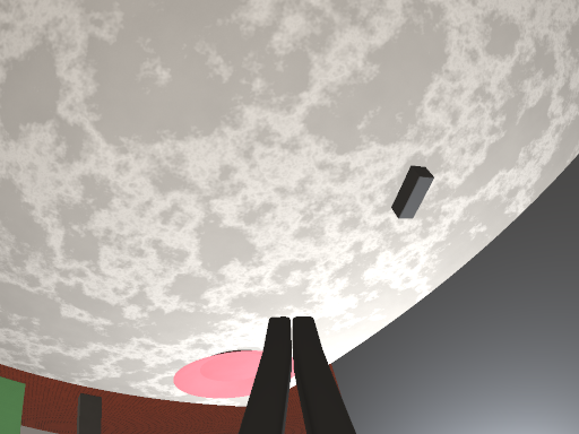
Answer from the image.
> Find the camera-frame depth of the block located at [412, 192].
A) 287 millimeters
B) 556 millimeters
A
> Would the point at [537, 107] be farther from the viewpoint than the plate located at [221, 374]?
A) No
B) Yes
A
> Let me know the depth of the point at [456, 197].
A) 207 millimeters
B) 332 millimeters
B
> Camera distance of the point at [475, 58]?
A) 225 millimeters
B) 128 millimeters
A
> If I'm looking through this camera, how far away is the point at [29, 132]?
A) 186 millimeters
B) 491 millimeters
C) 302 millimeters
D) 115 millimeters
A
